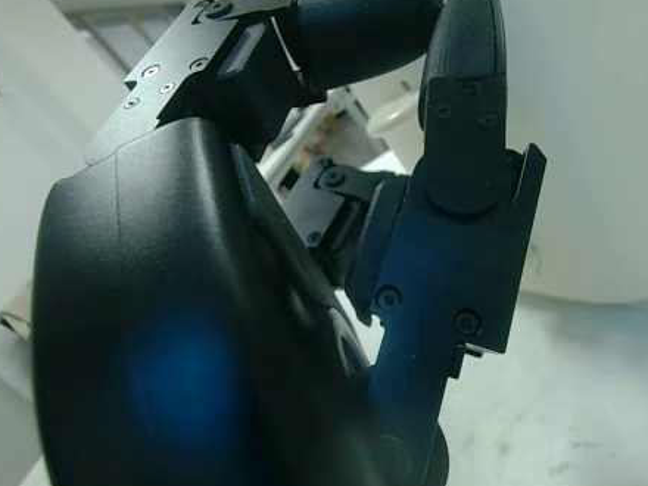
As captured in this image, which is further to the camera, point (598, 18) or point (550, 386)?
point (550, 386)

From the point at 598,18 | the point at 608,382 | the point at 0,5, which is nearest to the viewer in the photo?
the point at 598,18

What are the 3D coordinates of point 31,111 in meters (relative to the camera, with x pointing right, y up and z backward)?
(-1.041, 0.473, -1.668)

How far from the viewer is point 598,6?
4.42 inches

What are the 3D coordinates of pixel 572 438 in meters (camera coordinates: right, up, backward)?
(0.084, -0.066, -0.141)

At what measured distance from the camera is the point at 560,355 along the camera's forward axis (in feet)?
0.547

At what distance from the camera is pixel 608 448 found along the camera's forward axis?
0.131m

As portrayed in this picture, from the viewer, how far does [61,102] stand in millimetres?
1776

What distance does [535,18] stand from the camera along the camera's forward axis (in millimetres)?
114

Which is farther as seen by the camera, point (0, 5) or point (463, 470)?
point (0, 5)

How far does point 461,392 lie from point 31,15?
2216 mm

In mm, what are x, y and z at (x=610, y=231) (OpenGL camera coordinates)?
(95, 4, -136)

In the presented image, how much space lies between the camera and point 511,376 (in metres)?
0.175

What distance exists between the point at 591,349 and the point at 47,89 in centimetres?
204.8

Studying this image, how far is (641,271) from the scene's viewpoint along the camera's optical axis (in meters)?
0.140

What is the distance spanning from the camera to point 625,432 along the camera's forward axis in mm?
131

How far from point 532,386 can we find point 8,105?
1.924 m

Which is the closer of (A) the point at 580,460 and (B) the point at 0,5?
(A) the point at 580,460

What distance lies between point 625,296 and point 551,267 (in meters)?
0.027

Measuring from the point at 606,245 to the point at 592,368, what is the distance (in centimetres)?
4.9

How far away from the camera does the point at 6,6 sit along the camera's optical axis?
1.722 meters

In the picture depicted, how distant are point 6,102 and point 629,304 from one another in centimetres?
194.5

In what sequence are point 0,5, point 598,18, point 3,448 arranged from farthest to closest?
1. point 0,5
2. point 3,448
3. point 598,18
